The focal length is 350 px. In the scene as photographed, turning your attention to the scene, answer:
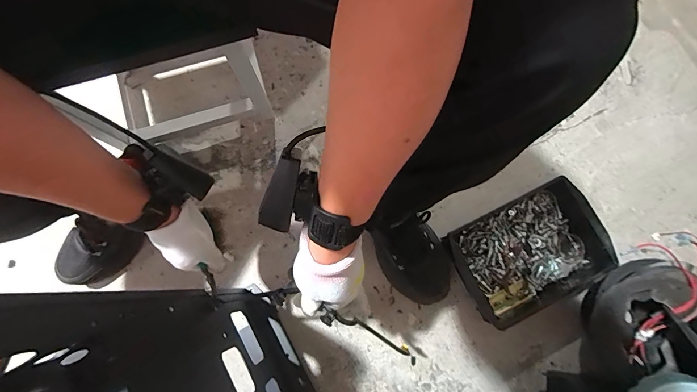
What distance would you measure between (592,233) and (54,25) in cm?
76.2

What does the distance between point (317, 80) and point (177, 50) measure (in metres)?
0.403

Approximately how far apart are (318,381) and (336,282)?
0.379m

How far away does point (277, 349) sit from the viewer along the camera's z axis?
23.55 inches

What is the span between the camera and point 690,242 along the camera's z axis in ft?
1.712

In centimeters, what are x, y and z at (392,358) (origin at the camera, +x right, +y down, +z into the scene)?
(7.7, 28.6, 61.6)

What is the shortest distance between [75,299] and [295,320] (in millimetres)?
413

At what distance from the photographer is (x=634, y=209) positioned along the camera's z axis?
0.678 metres

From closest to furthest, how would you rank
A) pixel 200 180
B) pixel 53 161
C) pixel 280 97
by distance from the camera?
pixel 53 161 → pixel 200 180 → pixel 280 97

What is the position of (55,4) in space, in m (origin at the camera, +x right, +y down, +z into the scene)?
(-0.232, -0.152, 0.278)

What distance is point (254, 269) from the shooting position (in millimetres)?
635

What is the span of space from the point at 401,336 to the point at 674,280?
0.417m

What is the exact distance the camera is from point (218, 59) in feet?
2.374

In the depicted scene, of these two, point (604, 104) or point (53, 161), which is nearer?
point (53, 161)

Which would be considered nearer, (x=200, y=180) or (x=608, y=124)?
(x=200, y=180)

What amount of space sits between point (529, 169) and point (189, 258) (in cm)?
60.6

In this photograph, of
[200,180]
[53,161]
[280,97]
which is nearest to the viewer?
[53,161]

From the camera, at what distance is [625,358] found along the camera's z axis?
0.525 metres

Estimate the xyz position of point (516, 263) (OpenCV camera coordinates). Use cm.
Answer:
(29.5, 11.8, 61.6)

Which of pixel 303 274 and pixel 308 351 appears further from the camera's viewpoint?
pixel 308 351

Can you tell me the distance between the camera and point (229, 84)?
71.2 centimetres

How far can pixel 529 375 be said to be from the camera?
24.26 inches

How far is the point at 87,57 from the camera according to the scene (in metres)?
0.303
